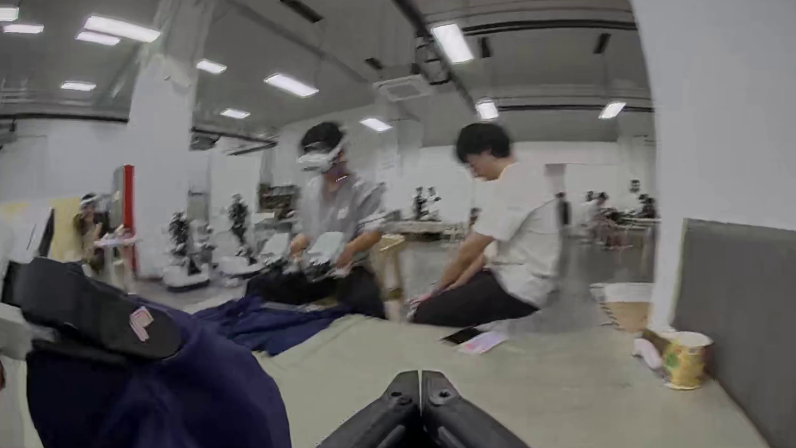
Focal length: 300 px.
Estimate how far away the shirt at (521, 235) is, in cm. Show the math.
Physical span ≈ 44.9 cm
Edges: (502, 287), (544, 176)
Apparent span = sqrt((544 - 502)^2 + (287 - 176)^2) = 119 px
Distance = focal length * physical span / apparent span = 300 * 44.9 / 119 = 113.2 cm
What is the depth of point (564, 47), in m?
6.440
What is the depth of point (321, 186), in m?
1.425
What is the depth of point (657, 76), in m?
0.980
